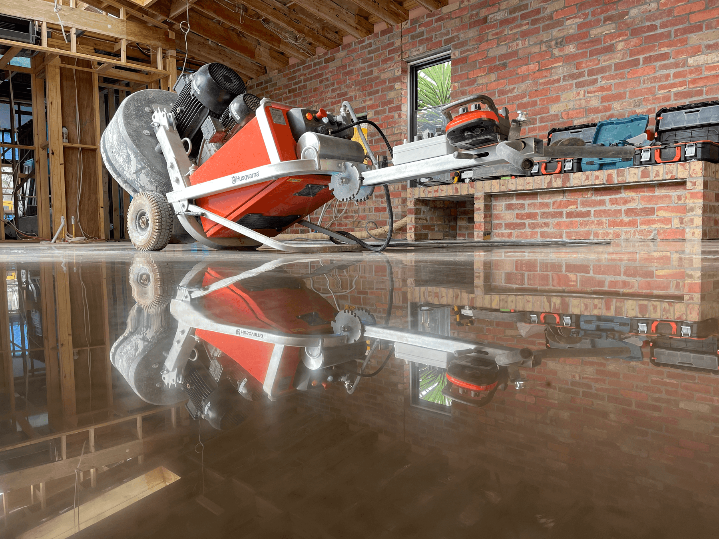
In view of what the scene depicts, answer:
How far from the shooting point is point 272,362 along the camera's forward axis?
414mm

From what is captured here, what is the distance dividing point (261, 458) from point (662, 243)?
394cm

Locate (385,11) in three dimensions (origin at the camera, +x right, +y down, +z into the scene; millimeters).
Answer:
(314, -3182, 6229)

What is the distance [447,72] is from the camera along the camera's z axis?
6340 mm

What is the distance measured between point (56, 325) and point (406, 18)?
674cm

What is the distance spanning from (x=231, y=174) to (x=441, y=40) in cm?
434

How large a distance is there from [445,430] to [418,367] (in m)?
0.14

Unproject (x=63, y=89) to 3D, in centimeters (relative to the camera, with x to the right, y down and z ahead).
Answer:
(-419, -255, 708)

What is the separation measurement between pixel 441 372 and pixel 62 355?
35 cm

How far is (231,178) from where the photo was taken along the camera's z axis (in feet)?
9.13

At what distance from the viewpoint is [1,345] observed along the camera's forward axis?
51 centimetres

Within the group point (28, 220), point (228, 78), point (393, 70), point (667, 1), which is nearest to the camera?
point (228, 78)

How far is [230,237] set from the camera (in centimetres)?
338

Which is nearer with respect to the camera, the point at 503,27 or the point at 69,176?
the point at 503,27

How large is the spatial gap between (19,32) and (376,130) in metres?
4.41

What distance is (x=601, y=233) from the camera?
14.8 feet

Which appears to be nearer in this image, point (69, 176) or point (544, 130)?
point (544, 130)

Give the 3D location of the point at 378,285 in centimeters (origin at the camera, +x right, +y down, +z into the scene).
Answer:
(4, 3, 108)

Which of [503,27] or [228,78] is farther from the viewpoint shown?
[503,27]

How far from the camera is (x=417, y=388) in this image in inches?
13.2

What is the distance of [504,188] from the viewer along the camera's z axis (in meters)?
4.87

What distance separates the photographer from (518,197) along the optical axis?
4962mm

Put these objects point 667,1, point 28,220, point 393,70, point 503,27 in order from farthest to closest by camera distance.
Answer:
1. point 28,220
2. point 393,70
3. point 503,27
4. point 667,1
